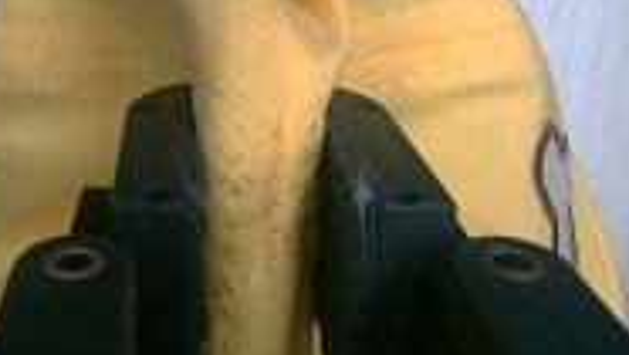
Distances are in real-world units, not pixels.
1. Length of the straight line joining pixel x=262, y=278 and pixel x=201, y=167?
15 millimeters
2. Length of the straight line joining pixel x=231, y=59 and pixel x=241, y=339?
34 millimeters
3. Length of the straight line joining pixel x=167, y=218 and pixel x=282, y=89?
24 millimeters
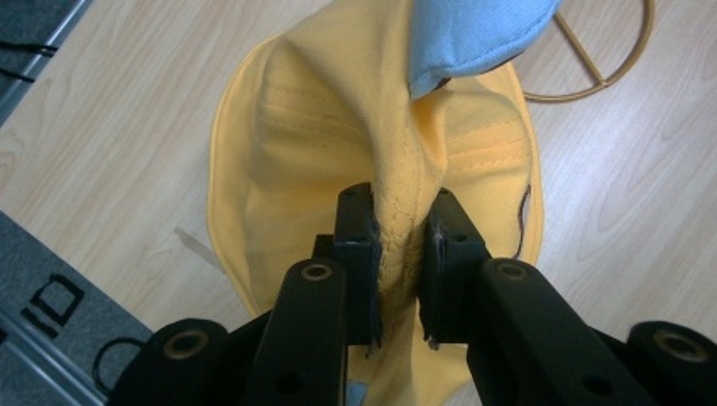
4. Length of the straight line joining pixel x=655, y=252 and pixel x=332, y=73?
312 millimeters
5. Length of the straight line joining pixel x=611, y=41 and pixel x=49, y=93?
492 millimeters
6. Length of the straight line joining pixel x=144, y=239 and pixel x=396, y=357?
294 millimeters
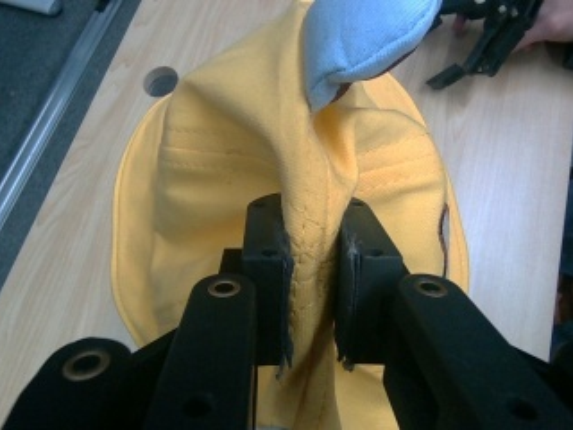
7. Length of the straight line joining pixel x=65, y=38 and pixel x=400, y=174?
1625 millimeters
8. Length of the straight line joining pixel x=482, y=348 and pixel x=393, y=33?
61 millimeters
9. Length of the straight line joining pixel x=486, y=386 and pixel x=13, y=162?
1509 millimeters
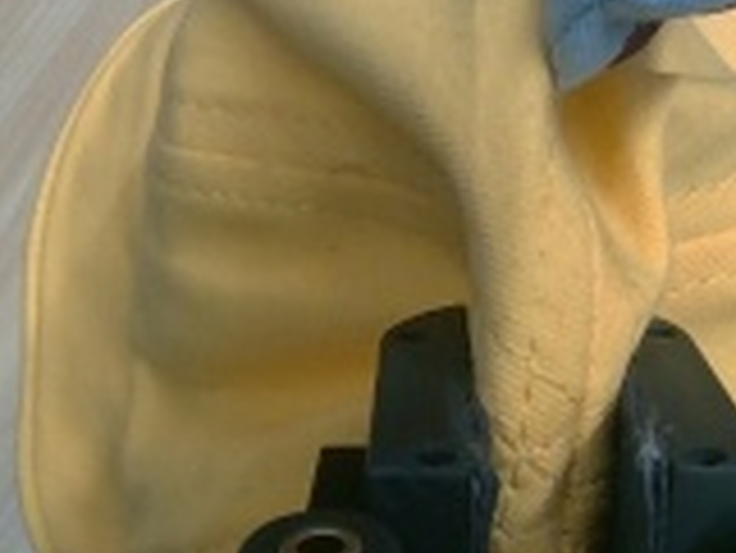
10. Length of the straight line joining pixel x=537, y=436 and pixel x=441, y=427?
10 millimeters
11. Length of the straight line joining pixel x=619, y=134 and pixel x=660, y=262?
13 millimeters
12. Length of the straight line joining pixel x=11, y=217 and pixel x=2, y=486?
116 millimeters
